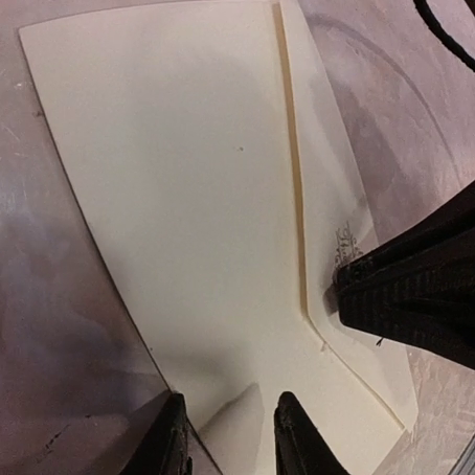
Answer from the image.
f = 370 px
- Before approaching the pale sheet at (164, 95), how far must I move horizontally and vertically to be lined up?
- Left 0.7 in, then up 3.0 in.
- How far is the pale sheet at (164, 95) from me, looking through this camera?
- 4.0 in.
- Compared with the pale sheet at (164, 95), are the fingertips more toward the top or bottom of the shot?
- Bottom.
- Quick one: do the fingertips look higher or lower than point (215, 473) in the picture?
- Higher.
